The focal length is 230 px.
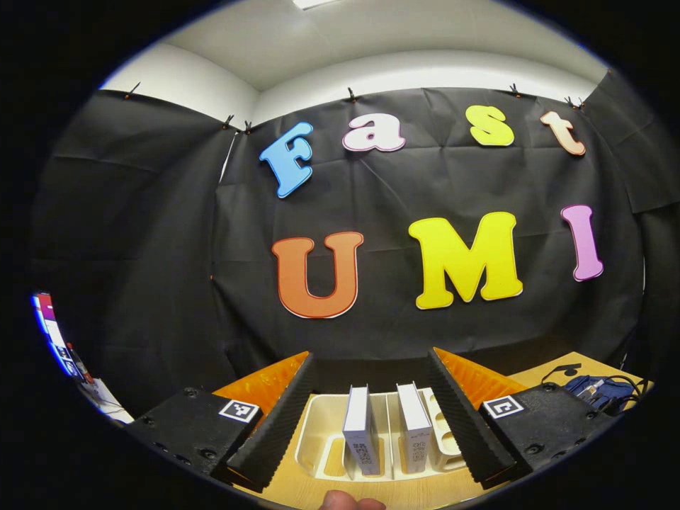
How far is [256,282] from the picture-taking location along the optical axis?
2.423 ft

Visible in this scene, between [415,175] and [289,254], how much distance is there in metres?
0.497

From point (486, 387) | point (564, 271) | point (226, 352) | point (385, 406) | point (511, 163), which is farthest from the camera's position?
point (226, 352)

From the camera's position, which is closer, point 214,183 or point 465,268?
point 465,268

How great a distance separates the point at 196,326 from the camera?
650 millimetres

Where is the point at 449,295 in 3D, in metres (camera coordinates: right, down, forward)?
(0.309, 0.133, 0.576)

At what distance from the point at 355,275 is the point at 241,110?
123.0 cm

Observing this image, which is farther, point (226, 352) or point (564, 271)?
point (226, 352)

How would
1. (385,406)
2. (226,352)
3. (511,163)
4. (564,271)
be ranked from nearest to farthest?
(385,406), (564,271), (511,163), (226,352)

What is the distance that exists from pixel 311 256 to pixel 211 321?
0.482m

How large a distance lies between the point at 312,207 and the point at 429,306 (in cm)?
50.8

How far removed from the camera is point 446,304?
575 millimetres

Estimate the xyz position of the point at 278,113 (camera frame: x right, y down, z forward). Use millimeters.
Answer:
(-363, -838, 935)

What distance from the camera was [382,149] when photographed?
0.682m

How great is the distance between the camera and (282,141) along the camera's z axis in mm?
808

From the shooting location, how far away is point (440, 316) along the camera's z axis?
57.5 centimetres

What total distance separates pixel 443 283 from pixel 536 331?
14.74 inches

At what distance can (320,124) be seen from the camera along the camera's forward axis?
779mm

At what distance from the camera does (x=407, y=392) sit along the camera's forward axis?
30.3cm

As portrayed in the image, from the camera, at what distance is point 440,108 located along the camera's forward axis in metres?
0.648

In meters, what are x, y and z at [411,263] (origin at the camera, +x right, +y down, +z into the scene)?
(0.204, 0.029, 0.623)

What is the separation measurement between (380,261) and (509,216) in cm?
44.0
